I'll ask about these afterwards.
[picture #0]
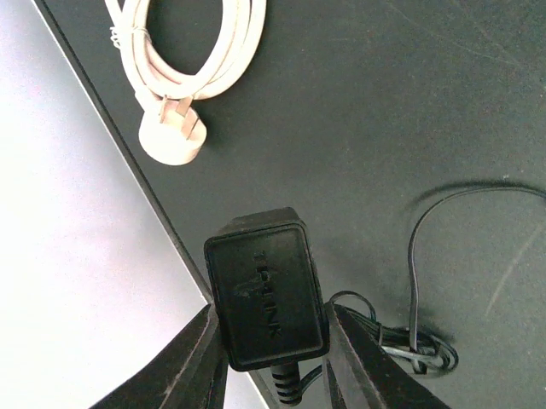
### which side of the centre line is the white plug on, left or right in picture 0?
Left

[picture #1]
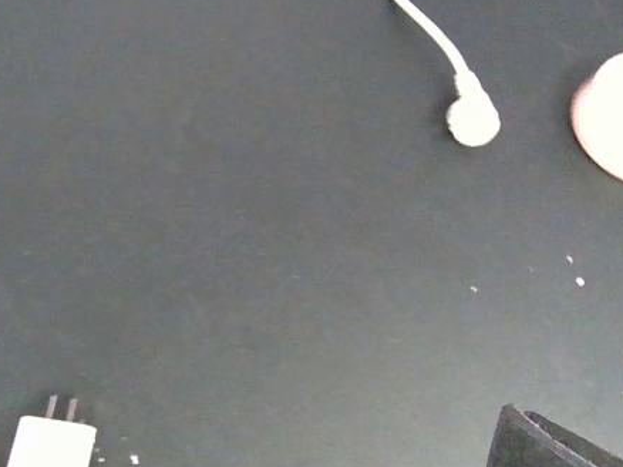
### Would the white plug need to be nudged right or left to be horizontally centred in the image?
Left

